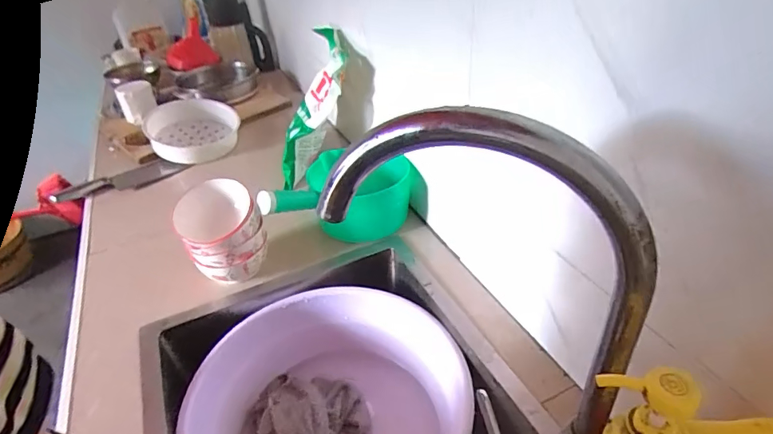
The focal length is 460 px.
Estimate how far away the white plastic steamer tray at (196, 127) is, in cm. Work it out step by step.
Opposite edges: (140, 125), (240, 125)
Actual span: about 24.0 cm
Apparent span = 240 - 140 = 100 px
Depth = focal length * actual span / apparent span = 460 * 24.0 / 100 = 110.4 cm
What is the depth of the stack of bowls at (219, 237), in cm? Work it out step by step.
Opposite edges: (219, 178), (219, 283)
Actual span: about 16.3 cm
Apparent span = 283 - 178 = 105 px
Depth = focal length * actual span / apparent span = 460 * 16.3 / 105 = 71.4 cm
